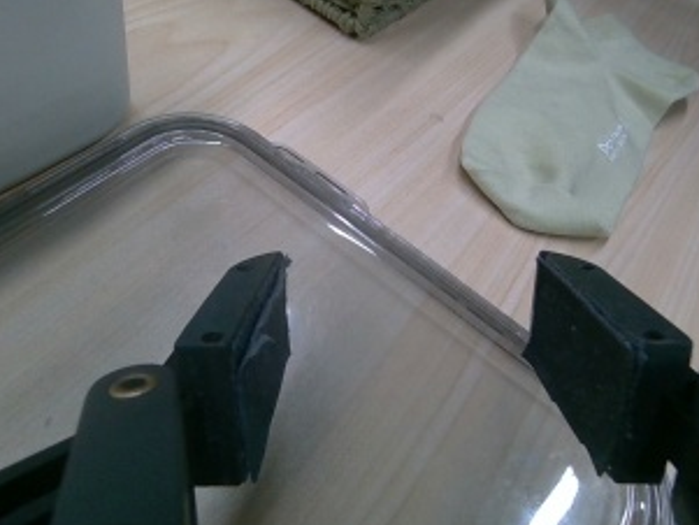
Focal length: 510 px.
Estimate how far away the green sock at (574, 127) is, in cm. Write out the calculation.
Actual size ≈ 7.6 cm
Opposite edges: (501, 83), (643, 168)
Size in pixels = √((643 − 501)² + (168 − 83)²) = 165 px
Depth = focal length × actual size / size in pixels = 510 × 7.6 / 165 = 23.5 cm
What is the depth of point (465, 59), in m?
0.24
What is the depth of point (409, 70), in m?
0.23
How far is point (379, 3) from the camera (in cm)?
22.2
